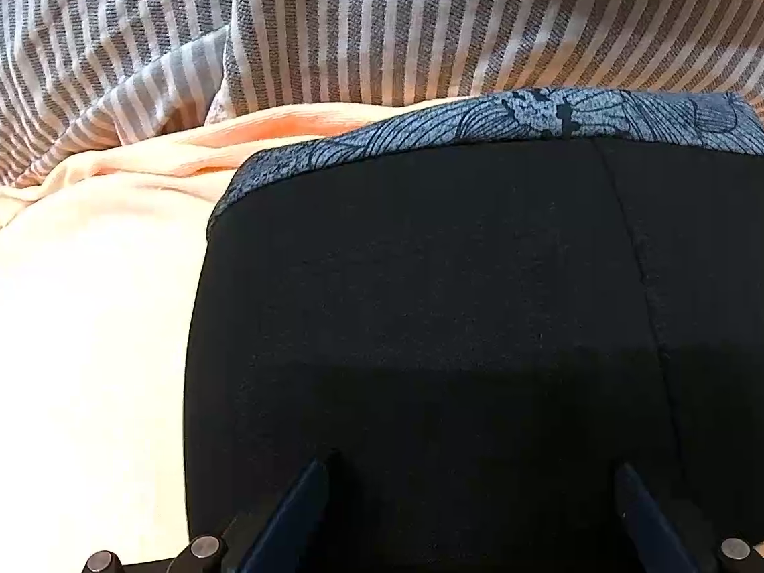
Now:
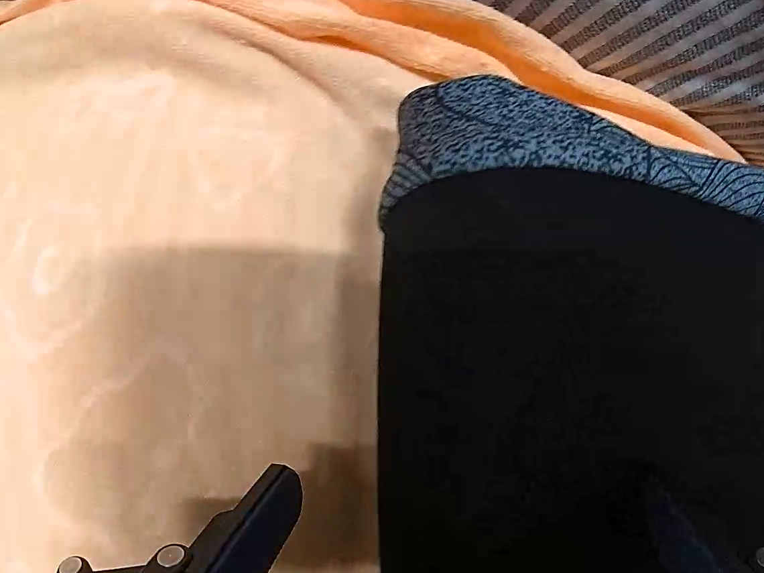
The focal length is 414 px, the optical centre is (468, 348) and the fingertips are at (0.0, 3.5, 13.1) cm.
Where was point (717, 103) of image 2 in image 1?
[514, 68]
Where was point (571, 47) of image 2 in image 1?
[378, 97]
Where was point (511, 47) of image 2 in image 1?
[316, 121]
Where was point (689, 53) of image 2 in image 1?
[449, 46]
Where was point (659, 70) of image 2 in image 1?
[448, 75]
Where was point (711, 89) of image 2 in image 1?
[496, 62]
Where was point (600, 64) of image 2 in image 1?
[407, 96]
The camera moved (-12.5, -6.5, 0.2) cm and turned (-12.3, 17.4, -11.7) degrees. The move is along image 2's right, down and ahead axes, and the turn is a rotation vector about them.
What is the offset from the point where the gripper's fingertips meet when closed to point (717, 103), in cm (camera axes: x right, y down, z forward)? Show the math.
Same point in image 1: (514, 68)
Lens distortion: too large to triangulate
Estimated depth ~ 16.3 cm
Right of the camera ~ 13.3 cm
Down from the camera ~ -13.1 cm
From the fingertips = (right, down, depth) - fingertips = (13.3, -13.1, 16.3) - (0.0, 3.5, 13.1) = (13.3, -16.6, 3.2) cm
Between the fingers? no
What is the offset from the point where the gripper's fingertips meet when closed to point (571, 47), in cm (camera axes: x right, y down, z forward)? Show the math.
Same point in image 1: (378, 97)
Lens distortion: too large to triangulate
Estimated depth ~ 15.2 cm
Right of the camera ~ 4.8 cm
Down from the camera ~ -14.1 cm
From the fingertips = (right, down, depth) - fingertips = (4.8, -14.1, 15.2) - (0.0, 3.5, 13.1) = (4.8, -17.6, 2.1) cm
Between the fingers? no
